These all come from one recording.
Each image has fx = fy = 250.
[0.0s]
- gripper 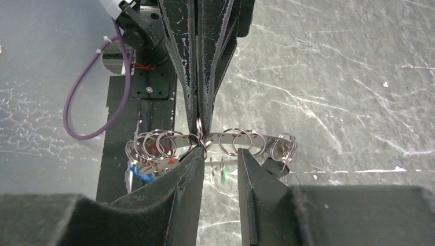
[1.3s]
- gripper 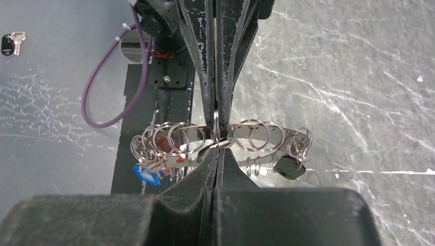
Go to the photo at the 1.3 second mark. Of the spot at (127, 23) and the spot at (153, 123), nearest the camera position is the spot at (153, 123).
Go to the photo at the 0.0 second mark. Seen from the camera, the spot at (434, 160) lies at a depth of 45.5 centimeters.
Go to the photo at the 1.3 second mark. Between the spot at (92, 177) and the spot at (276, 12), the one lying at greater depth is the spot at (276, 12).
